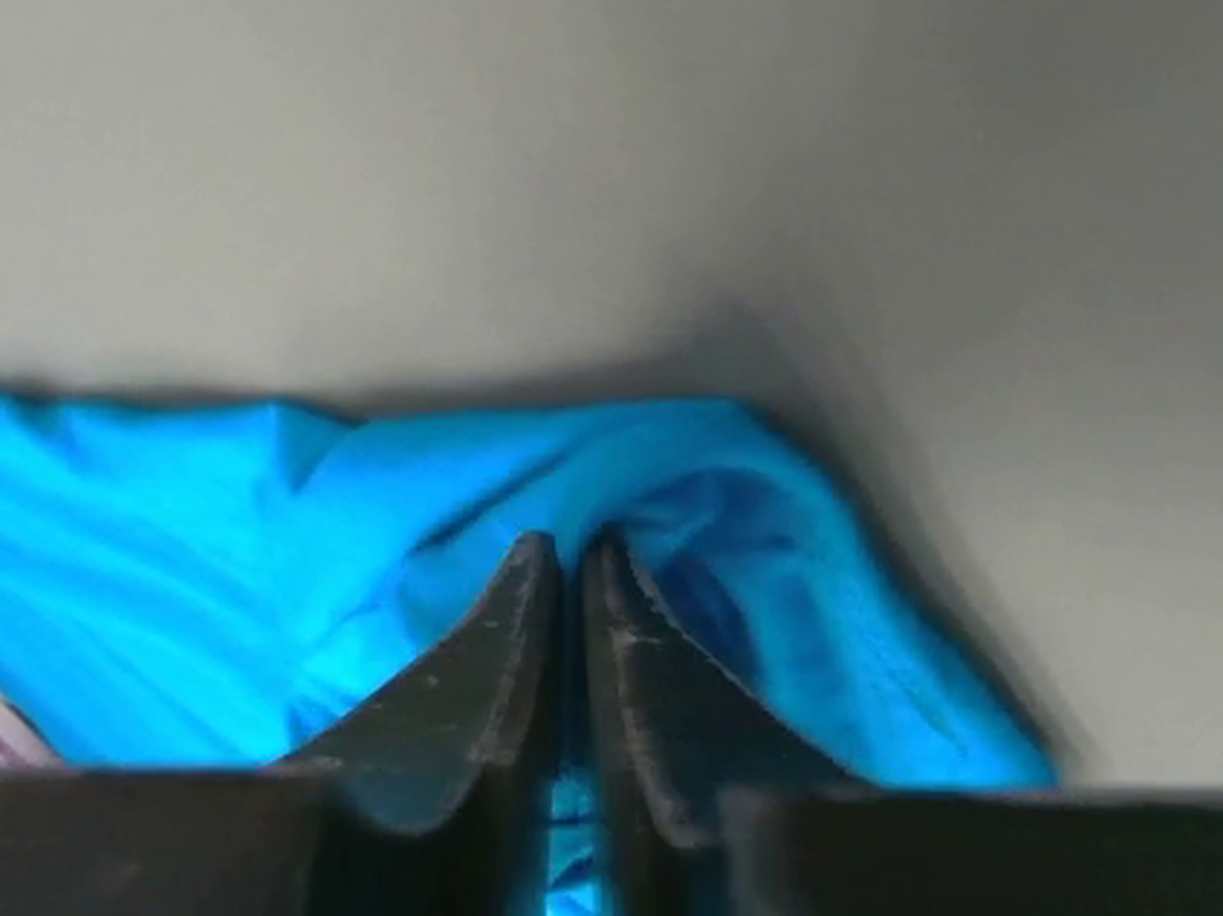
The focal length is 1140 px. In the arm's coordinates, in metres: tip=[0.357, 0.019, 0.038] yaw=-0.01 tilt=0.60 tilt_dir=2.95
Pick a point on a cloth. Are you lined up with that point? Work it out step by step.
Cloth: at (255, 530)
Spot straight below the gripper: (632, 479)
Error right in the image ~ -0.097 m
Error up in the image ~ -0.081 m
Image right, in the arm's axes = (cos(yaw), sin(yaw)) = (cos(-0.01), sin(-0.01)) = (1.000, -0.010)
Image up, in the arm's axes = (-sin(yaw), cos(yaw)) = (0.010, 1.000)
Move = error right * image right + error up * image up = -0.097 * (1.000, -0.010) + (-0.081) * (0.010, 1.000) = (-0.098, -0.080) m
Target = tip + move = (0.357, 0.019) + (-0.098, -0.080) = (0.259, -0.061) m
Length of the move = sqrt((-0.098)**2 + (-0.080)**2) = 0.127 m
Lined up (within 0.02 m)? 0.127 >= 0.02, so no
